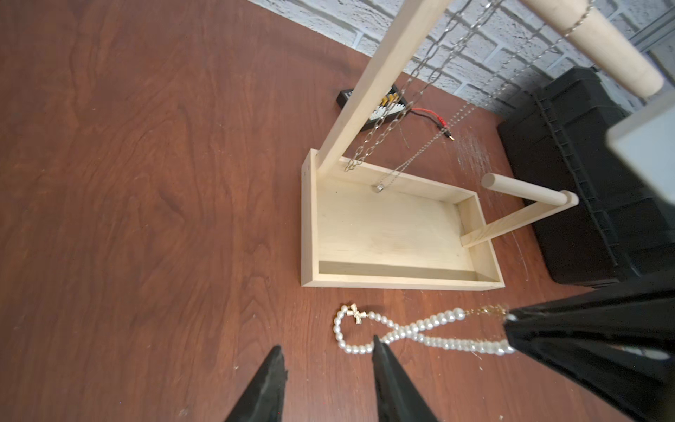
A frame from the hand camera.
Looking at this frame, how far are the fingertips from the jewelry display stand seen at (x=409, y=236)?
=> From the fingertips, the distance to the jewelry display stand seen at (x=409, y=236) comes to 280 millimetres.
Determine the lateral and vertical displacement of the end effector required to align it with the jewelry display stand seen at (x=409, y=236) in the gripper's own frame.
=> The alignment correction needed for the jewelry display stand seen at (x=409, y=236) in the gripper's frame is 113 millimetres to the right and 93 millimetres down.
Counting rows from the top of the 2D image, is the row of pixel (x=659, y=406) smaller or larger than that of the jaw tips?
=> The row number is larger for pixel (x=659, y=406).
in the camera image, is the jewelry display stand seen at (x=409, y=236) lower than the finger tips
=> No.
